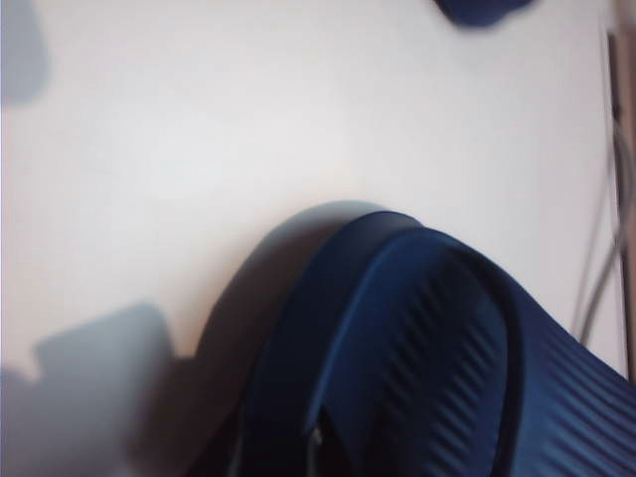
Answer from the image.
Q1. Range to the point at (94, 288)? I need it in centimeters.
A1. 9.0 cm

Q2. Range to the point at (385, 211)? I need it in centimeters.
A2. 14.8 cm

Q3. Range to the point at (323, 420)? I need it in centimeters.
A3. 8.9 cm

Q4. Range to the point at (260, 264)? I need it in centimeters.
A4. 11.9 cm

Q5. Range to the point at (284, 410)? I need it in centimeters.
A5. 9.0 cm

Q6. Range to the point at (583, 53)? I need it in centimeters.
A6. 31.6 cm

